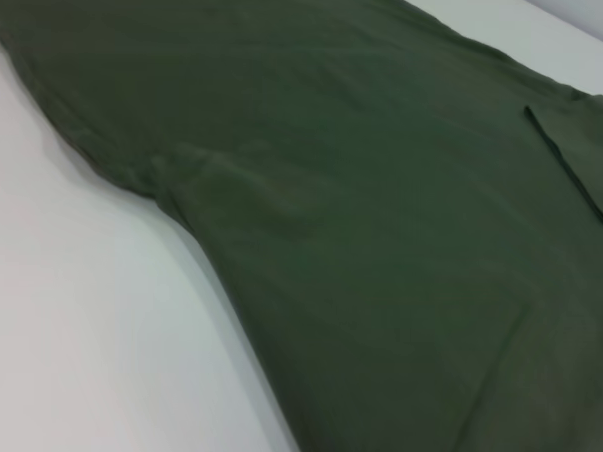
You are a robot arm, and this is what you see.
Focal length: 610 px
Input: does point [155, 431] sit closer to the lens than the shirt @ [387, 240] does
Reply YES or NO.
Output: YES
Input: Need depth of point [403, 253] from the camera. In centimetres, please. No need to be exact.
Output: Approx. 34 centimetres
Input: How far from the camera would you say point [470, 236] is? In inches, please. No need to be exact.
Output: Approx. 15 inches
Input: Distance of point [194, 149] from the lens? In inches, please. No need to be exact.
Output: Approx. 14 inches
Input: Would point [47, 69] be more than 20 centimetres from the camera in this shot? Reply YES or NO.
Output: YES
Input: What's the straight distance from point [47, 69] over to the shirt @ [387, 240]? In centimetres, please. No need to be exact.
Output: Approx. 25 centimetres
